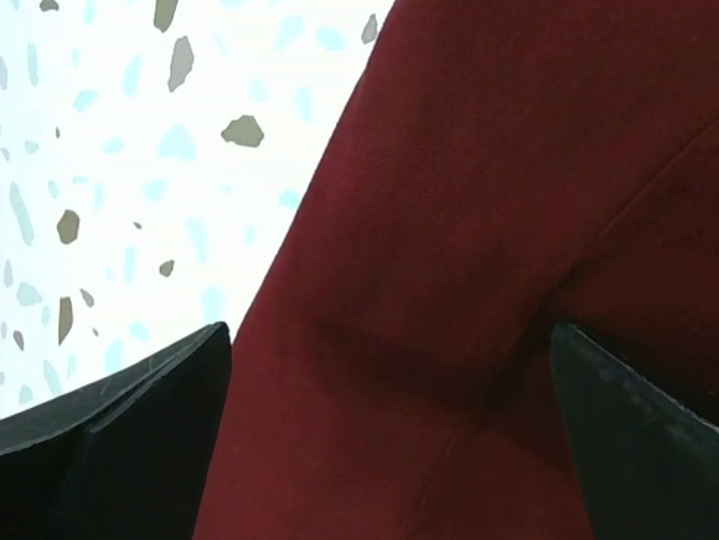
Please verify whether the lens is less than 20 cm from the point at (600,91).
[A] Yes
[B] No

[A]

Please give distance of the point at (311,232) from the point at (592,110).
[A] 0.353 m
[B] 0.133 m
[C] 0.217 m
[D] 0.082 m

[D]

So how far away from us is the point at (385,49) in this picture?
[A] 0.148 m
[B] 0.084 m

[A]

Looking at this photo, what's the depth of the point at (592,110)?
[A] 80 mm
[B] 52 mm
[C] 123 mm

[C]

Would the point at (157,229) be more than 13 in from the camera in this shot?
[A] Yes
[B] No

[B]

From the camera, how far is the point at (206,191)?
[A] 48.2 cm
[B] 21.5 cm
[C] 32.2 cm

[B]

